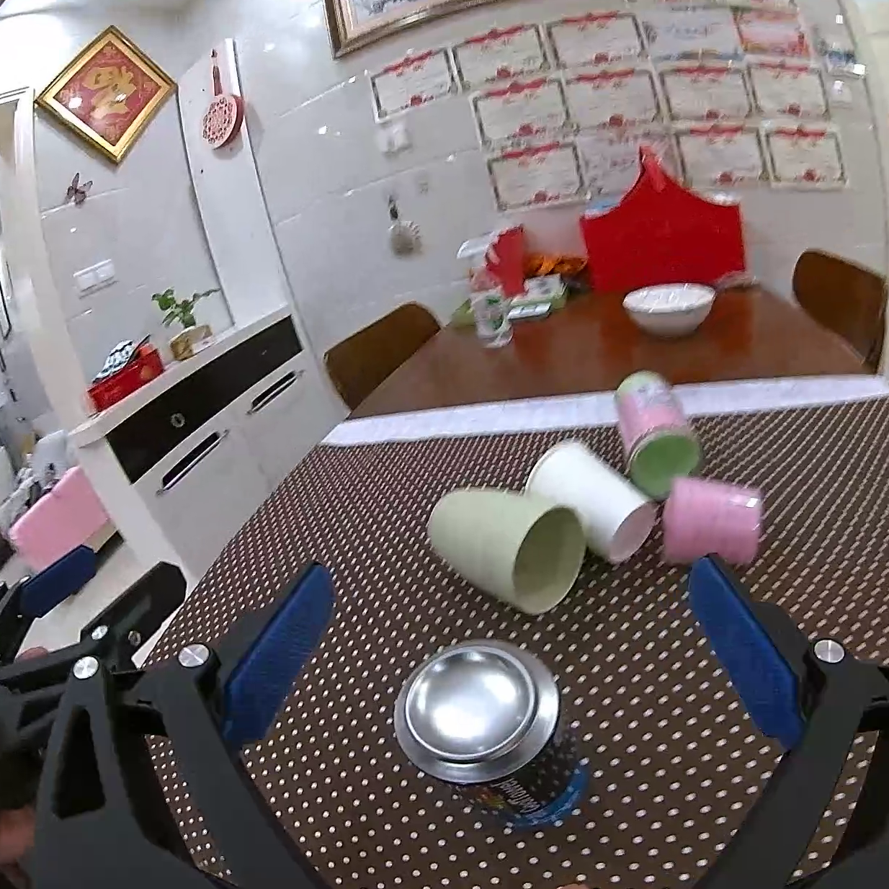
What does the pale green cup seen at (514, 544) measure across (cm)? 7.4 cm
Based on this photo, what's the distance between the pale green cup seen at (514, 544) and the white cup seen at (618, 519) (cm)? 8.3 cm
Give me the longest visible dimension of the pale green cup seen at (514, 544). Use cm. 12.1 cm
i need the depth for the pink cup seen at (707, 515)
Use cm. 27.9 cm
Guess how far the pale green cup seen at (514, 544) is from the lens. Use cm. 27.3 cm
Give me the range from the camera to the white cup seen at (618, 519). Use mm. 308 mm
